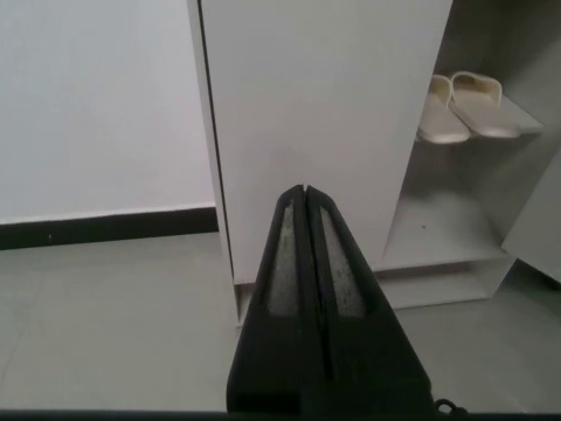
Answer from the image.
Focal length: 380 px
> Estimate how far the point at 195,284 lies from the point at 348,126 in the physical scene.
Around 48.8 centimeters
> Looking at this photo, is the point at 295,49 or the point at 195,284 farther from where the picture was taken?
The point at 195,284
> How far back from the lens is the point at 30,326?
Around 71.6 centimeters
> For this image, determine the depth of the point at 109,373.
Around 65.3 centimeters
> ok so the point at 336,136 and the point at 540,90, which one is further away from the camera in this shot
The point at 540,90
